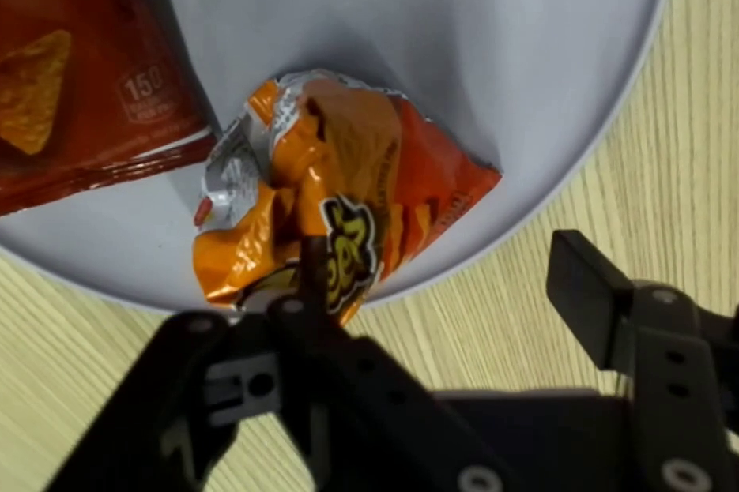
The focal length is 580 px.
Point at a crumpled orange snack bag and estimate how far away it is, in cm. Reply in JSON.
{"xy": [338, 175], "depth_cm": 15.7}
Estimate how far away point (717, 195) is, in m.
0.239
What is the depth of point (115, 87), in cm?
17.5
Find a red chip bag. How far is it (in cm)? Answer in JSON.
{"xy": [15, 80], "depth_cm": 15.7}
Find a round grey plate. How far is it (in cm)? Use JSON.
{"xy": [536, 80], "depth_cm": 20.0}
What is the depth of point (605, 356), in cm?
12.9
